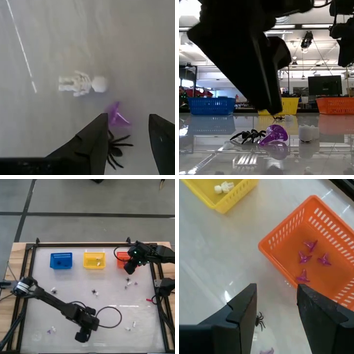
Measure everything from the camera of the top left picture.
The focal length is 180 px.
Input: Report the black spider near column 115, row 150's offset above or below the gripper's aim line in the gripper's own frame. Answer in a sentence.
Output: The black spider near column 115, row 150 is 3.0 cm down.
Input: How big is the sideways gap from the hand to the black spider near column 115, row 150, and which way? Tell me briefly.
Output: Should be 0.8 cm left.
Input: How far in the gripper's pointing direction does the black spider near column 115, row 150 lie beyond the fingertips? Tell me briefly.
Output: Close to 0.9 cm.
